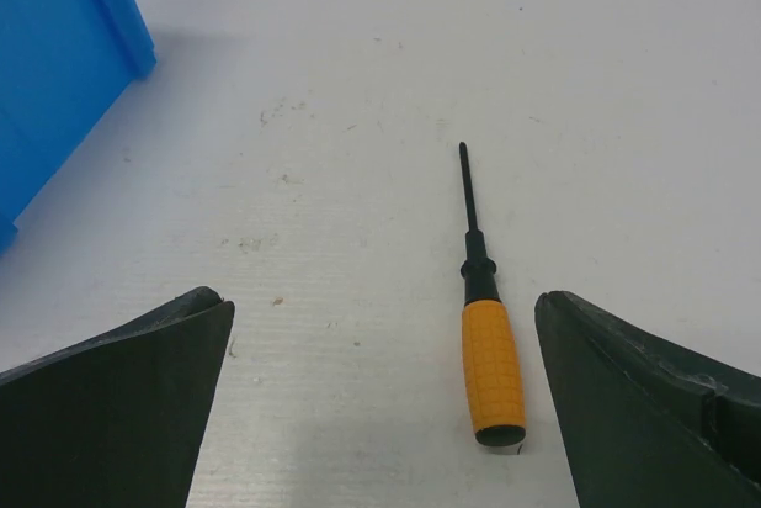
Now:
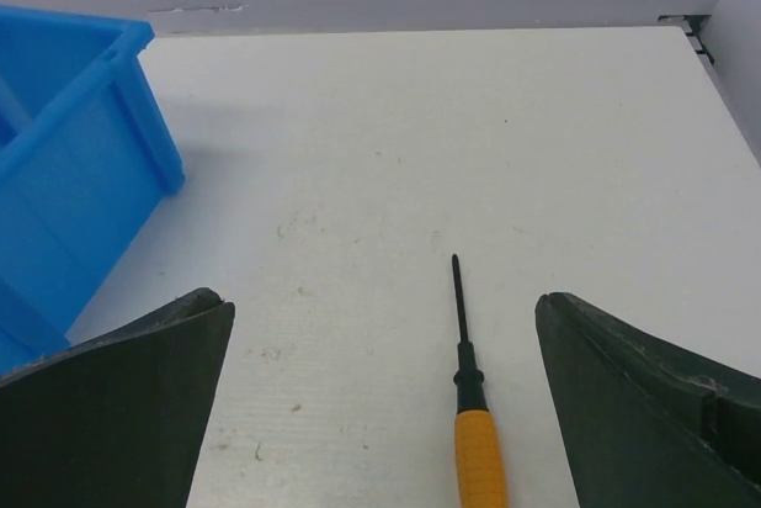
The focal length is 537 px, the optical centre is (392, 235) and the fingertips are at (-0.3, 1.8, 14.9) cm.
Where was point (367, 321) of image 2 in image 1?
[361, 210]
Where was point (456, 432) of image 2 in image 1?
[463, 325]
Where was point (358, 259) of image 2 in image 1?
[352, 146]
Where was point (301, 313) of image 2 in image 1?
[285, 202]
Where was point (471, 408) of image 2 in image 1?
[481, 299]
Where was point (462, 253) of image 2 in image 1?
[470, 141]
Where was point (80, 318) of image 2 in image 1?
[31, 206]
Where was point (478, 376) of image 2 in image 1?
[489, 266]
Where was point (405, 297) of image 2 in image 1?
[406, 186]
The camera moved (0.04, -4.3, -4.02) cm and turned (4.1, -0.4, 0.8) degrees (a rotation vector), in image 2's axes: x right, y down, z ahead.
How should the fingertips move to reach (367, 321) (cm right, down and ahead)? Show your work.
Same point in image 1: (361, 210)
Lens distortion: small
With the camera's turn undone = (361, 210) rotated by (-4.1, 0.4, -0.8) degrees = (365, 249)
Parallax in y = 249 - 321 = -72 px
Pixels from centre = 249 - 235 = 14 px
Depth = (focal length * move down - pixels from centre * move ahead) / parallax = (537 * (-4.3) - 14 * (-4.02)) / (-72) = (-2309.1 - (-56.28)) / (-72) = -2252.82 / (-72) = 31.3 cm
Right of the camera = (x - centre x) * depth / focal length = (367 - 392) * 31.3 / 537 = -1.5 cm
Down from the camera = (y - centre y) * depth / focal length = (321 - 235) * 31.3 / 537 = 5.0 cm
From the fingertips = (right, down, depth) - fingertips = (-1.5, 5.0, 31.3) - (-0.3, 1.8, 14.9) = (-1.2, 3.2, 16.4) cm
Between the fingers? no
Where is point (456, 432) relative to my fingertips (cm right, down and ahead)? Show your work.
Same point in image 1: (463, 325)
Lens distortion: small
With the camera's turn undone = (463, 325) rotated by (-4.1, 0.4, -0.8) degrees = (469, 364)
Parallax in y = 364 - 432 = -68 px
Pixels from centre = 364 - 235 = 129 px
Depth = (focal length * move down - pixels from centre * move ahead) / parallax = (537 * (-4.3) - 129 * (-4.02)) / (-68) = (-2309.1 - (-518.58)) / (-68) = -1790.52 / (-68) = 26.3 cm
Right of the camera = (x - centre x) * depth / focal length = (456 - 392) * 26.3 / 537 = 3.1 cm
Down from the camera = (y - centre y) * depth / focal length = (432 - 235) * 26.3 / 537 = 9.6 cm
From the fingertips = (right, down, depth) - fingertips = (3.1, 9.6, 26.3) - (-0.3, 1.8, 14.9) = (3.4, 7.8, 11.4) cm
Between the fingers? no
